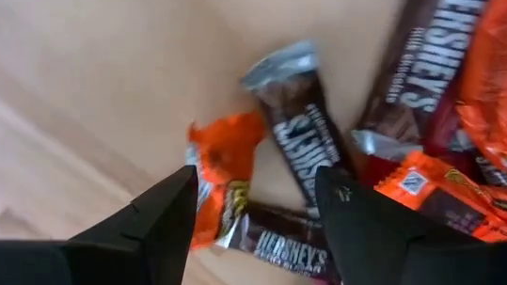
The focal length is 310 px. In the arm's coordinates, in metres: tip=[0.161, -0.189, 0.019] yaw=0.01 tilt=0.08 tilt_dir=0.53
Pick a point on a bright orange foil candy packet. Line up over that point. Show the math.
Bright orange foil candy packet: pixel (221, 152)
Where the gripper would land: (254, 161)
Error right in the picture ≈ -0.013 m
Error up in the picture ≈ 0.006 m
Picture right, in the arm's axes = (cos(yaw), sin(yaw)) = (cos(0.01), sin(0.01)) = (1.000, 0.010)
Picture up, in the arm's axes = (-sin(yaw), cos(yaw)) = (-0.010, 1.000)
Move = error right × picture right + error up × picture up = -0.013 × (1.000, 0.010) + 0.006 × (-0.010, 1.000) = (-0.013, 0.006) m
New position = tip + move = (0.161, -0.189) + (-0.013, 0.006) = (0.148, -0.183) m
Length of the move = √((-0.013)² + 0.006²) = 0.014 m
Already lined up (within 0.02 m)? 0.014 < 0.02, so yes
